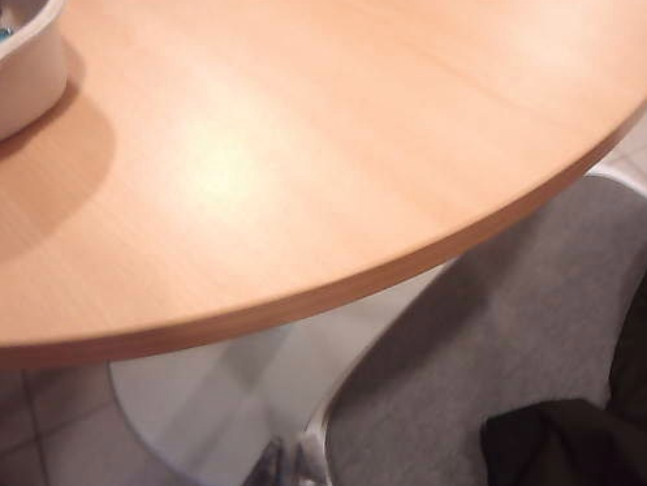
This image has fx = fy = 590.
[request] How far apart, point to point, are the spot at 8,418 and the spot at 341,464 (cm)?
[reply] 66.5 cm.
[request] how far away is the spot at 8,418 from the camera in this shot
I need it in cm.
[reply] 89.3 cm.
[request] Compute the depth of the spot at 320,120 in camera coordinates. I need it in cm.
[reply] 27.3 cm.
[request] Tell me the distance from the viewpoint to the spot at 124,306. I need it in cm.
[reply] 22.5 cm.
